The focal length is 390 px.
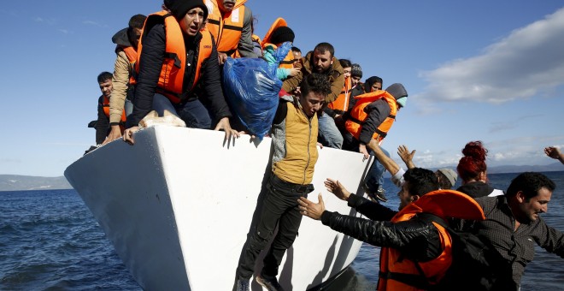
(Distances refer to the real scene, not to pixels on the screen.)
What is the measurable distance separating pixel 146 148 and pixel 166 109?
1.64 ft

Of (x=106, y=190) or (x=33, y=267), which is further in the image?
(x=33, y=267)

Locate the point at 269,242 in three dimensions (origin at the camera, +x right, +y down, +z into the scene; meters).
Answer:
(-0.11, 0.83, 3.33)

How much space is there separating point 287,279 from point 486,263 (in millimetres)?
1935

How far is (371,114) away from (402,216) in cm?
223

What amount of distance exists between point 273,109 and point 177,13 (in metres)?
0.95

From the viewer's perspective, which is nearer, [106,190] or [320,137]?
[106,190]

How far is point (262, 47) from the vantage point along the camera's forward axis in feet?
16.8

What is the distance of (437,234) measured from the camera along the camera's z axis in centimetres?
209

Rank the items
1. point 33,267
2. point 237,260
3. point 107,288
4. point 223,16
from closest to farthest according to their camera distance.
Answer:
1. point 237,260
2. point 223,16
3. point 107,288
4. point 33,267

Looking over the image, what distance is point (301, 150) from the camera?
10.0 feet

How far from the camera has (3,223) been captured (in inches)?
630

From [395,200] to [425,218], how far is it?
26294 mm

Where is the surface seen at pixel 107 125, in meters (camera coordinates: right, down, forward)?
(-2.08, -0.24, 4.62)

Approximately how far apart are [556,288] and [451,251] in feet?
16.5

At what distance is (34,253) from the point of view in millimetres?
9078

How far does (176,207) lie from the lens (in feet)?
8.08

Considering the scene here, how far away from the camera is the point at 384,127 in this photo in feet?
15.4

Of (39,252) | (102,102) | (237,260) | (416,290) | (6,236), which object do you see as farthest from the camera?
(6,236)

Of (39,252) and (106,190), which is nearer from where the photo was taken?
(106,190)

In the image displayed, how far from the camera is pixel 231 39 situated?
3.91 metres

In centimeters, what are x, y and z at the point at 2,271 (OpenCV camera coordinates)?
(-524, 236, 728)

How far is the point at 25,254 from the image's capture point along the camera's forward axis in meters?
9.02
